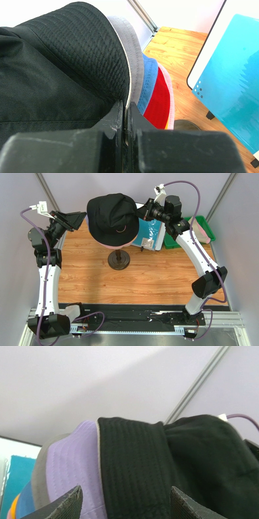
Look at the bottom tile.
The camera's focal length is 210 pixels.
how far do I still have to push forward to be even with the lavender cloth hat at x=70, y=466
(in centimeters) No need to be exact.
5 centimeters
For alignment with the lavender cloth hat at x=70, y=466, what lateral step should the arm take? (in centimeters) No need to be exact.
Left: 5 centimeters
